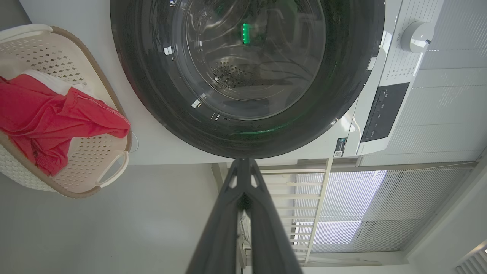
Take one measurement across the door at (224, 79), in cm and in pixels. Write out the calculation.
Physical size ≈ 45.6 cm
Edge pixels: (128, 79), (366, 79)
Size in the image = 366 − 128 = 238 px
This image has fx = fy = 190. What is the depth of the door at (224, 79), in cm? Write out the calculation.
Distance = focal length × physical size ÷ size in the image = 190 × 45.6 ÷ 238 = 36.4 cm
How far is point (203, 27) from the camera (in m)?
0.39
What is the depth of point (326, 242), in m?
2.26
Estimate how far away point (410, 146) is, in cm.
148.6
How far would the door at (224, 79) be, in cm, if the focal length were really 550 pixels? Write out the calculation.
Distance = focal length × physical size ÷ size in the image = 550 × 45.6 ÷ 238 = 105.4 cm
